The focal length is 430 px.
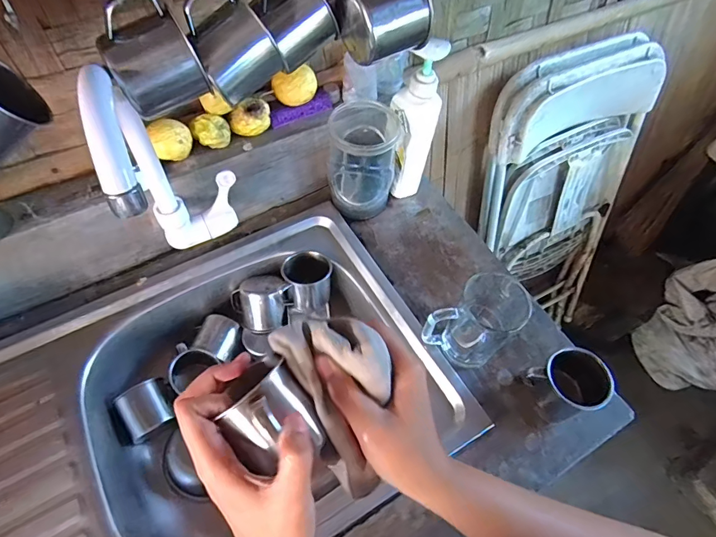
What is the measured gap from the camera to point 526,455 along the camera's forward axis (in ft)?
1.644

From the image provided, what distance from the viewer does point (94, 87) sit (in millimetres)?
293

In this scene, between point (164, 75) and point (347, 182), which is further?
point (347, 182)

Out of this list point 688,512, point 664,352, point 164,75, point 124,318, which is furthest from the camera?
point 664,352

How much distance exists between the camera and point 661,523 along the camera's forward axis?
49.11 inches

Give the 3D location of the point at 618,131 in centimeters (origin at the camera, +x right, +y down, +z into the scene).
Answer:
(60.2, -31.8, 99.1)

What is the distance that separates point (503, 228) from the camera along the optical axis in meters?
1.012

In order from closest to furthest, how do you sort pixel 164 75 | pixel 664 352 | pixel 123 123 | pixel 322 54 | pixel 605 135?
pixel 164 75 → pixel 123 123 → pixel 322 54 → pixel 605 135 → pixel 664 352

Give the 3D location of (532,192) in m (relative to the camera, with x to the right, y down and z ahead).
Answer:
(0.395, -0.172, 0.969)

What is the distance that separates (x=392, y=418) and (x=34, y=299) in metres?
0.544

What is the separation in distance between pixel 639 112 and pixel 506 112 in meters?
0.422

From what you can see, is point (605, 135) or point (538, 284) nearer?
point (605, 135)

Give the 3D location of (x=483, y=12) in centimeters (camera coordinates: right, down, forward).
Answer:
(21.5, -44.0, 73.6)

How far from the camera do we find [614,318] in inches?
57.25

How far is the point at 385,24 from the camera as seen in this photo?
35.7cm

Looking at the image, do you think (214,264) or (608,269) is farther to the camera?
(608,269)

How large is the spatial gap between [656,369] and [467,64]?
1.307 m

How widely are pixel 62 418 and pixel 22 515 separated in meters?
0.100

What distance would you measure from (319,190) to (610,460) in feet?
4.176

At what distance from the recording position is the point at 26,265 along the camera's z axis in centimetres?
53.3

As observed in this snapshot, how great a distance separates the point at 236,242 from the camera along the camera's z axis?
0.657 metres

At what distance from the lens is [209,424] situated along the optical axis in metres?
0.263

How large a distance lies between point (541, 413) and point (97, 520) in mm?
514
